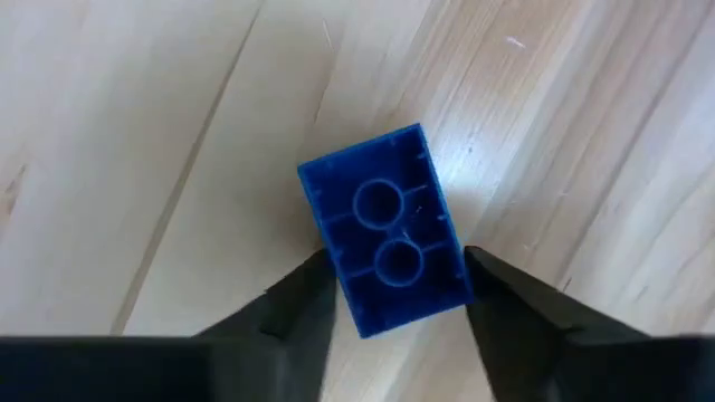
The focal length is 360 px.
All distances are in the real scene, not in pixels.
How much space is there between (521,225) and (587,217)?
0.022m

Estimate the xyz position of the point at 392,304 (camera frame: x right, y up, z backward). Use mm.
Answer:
(8, -26, -94)

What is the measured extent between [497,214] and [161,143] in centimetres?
10.5

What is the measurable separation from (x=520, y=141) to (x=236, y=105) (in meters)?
0.087

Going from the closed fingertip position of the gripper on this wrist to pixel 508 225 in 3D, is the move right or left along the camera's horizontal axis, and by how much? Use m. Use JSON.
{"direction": "right", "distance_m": 0.036}

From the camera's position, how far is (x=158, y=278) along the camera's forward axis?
112 mm

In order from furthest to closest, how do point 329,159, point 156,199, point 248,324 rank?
point 156,199
point 329,159
point 248,324

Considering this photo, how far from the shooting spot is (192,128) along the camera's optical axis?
10.7cm

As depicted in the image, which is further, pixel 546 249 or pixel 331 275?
pixel 546 249

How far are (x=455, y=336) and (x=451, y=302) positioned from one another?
3.6 cm

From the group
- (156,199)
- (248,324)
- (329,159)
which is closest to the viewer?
(248,324)

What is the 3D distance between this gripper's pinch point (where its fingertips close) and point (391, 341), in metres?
0.028

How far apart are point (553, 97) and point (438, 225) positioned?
58 millimetres

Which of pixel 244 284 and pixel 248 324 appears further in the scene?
pixel 244 284

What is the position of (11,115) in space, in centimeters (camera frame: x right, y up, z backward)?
(-10.1, 2.5, -10.4)

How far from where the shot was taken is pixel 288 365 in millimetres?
64

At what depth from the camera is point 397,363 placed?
0.392ft

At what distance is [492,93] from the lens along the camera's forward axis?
0.109 meters

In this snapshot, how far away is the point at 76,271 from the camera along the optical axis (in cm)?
11.1

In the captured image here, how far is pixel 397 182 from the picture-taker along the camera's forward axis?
92 millimetres

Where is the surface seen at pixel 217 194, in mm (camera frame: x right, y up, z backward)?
(-44, 2, -110)

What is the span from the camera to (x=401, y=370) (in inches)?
4.72

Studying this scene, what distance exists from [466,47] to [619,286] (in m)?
0.093

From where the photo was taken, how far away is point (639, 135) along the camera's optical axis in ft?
0.371

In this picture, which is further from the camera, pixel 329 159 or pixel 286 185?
pixel 286 185

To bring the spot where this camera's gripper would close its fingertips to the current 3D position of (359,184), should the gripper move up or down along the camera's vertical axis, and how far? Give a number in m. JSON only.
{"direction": "up", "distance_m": 0.023}

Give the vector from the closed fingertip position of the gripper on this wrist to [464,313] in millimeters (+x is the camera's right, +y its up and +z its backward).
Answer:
(23, -18, -9)
